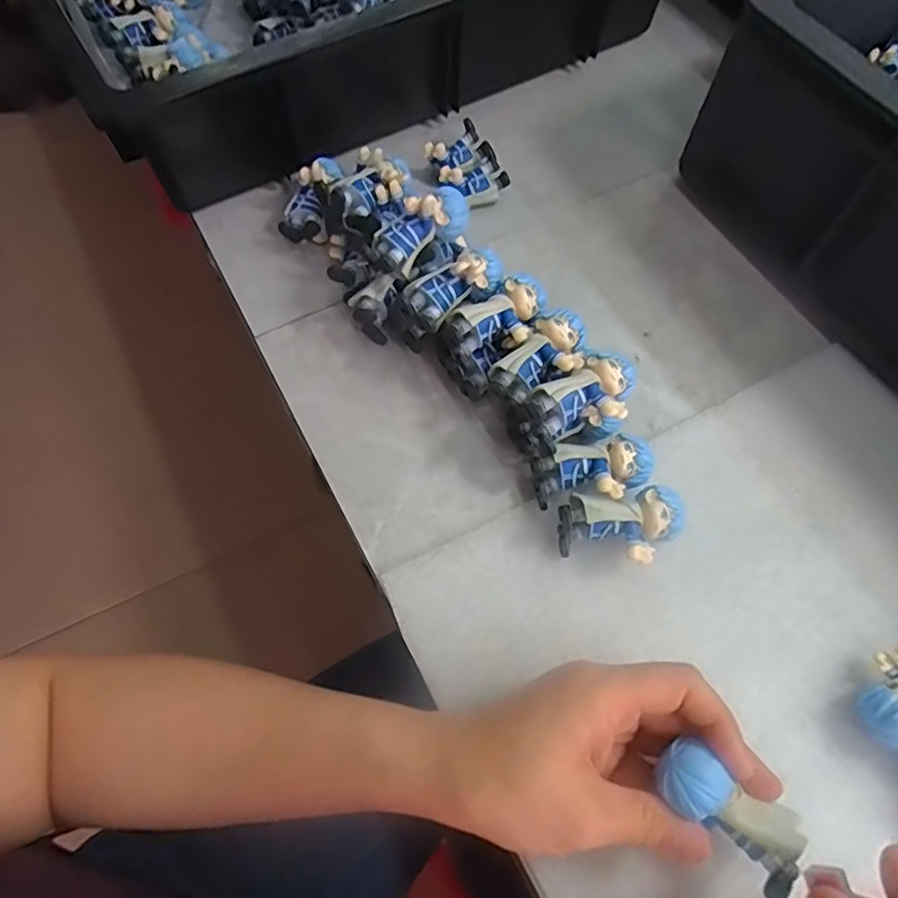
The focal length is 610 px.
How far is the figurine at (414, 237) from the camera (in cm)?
33.2
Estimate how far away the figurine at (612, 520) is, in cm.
30.7
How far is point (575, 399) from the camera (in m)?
0.29
